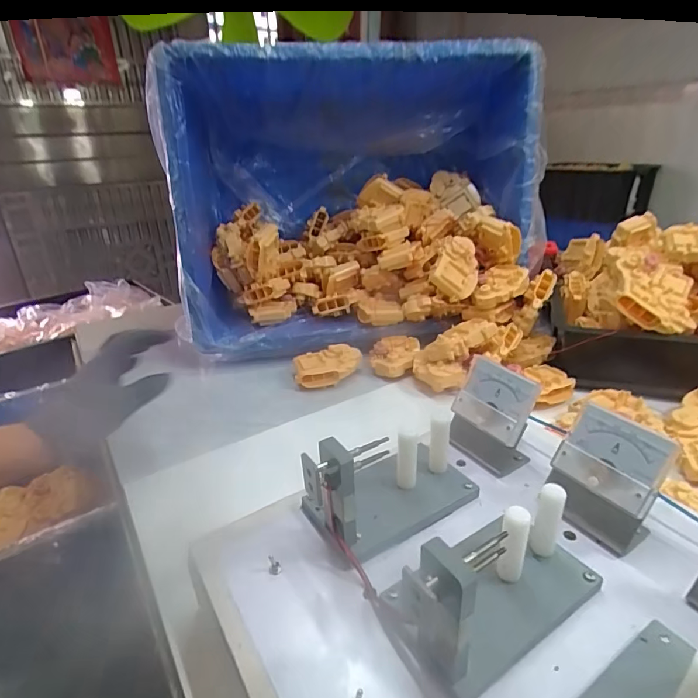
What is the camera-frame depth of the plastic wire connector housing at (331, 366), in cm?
67.2
